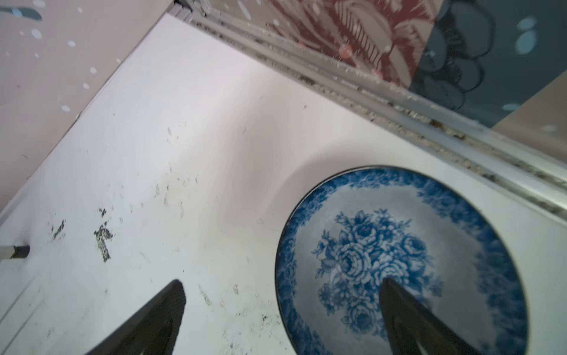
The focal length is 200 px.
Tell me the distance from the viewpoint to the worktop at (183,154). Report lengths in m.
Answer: Estimated at 0.246 m.
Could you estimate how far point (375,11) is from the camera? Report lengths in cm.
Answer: 18.5 cm.
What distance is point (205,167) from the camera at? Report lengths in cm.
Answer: Roughly 23.1 cm from the viewpoint.
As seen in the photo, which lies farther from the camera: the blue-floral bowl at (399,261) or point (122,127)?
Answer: Point (122,127), I'd say.
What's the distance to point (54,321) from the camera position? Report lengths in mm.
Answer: Roughly 232 mm.
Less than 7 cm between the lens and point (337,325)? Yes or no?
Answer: No.
